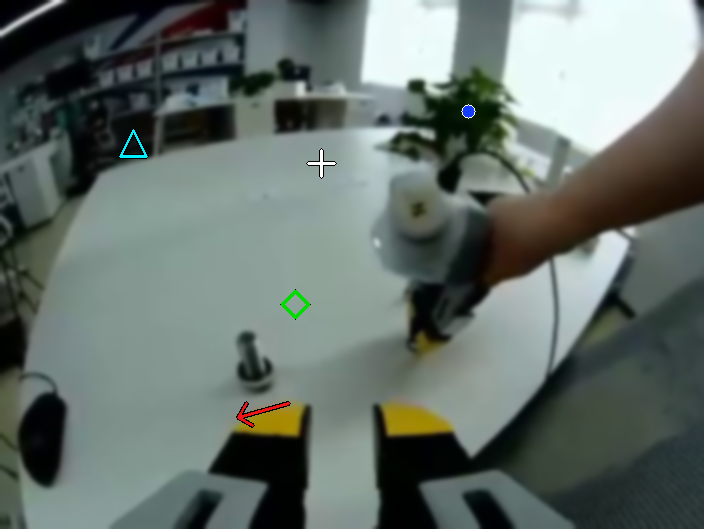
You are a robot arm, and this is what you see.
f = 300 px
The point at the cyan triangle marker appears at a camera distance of 3563 mm.
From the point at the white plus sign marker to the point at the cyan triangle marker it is 4647 mm.
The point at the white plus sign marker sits 820 mm from the camera.
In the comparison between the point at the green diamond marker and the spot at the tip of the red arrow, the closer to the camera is the spot at the tip of the red arrow.
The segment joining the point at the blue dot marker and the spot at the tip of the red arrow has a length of 982 mm.
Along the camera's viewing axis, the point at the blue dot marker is 820 mm out.
